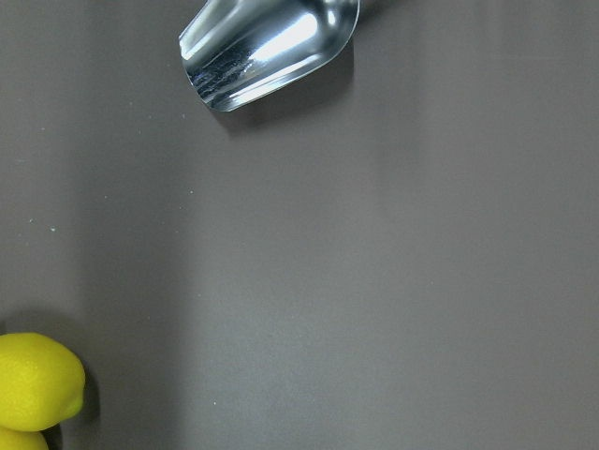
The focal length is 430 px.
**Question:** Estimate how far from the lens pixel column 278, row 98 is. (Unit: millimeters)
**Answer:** about 363 mm

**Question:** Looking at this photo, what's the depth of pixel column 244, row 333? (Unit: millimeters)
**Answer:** about 372 mm

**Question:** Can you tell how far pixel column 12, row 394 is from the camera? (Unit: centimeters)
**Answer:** about 30.8 cm

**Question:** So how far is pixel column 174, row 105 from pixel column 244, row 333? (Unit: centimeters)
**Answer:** about 20.1 cm

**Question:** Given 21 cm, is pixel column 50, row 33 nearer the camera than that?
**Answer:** no

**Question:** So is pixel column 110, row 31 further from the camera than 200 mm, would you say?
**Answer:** yes

